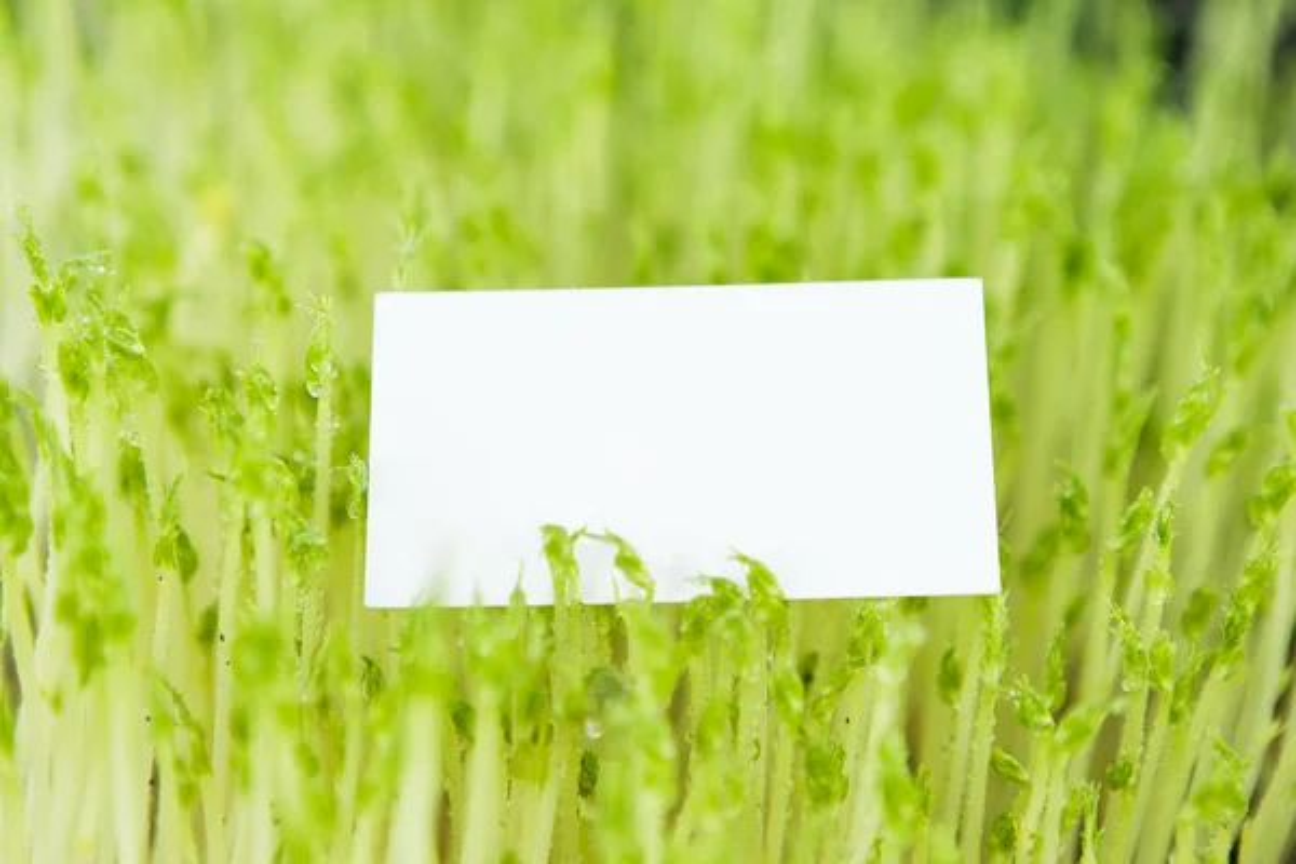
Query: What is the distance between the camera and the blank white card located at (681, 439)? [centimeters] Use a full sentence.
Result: Measured from the camera, the blank white card located at (681, 439) is 27.6 centimeters away.
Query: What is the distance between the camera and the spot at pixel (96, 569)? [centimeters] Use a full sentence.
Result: Measured from the camera, the spot at pixel (96, 569) is 24.9 centimeters away.
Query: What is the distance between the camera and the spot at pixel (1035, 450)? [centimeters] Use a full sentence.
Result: Measured from the camera, the spot at pixel (1035, 450) is 33.2 centimeters away.
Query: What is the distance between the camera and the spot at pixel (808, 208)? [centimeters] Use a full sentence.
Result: Measured from the camera, the spot at pixel (808, 208) is 35.7 centimeters away.
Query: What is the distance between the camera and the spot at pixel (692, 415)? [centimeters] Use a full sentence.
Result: Measured from the camera, the spot at pixel (692, 415) is 27.7 centimeters away.
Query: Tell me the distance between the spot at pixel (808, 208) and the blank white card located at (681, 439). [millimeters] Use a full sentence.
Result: The spot at pixel (808, 208) and the blank white card located at (681, 439) are 95 millimeters apart.
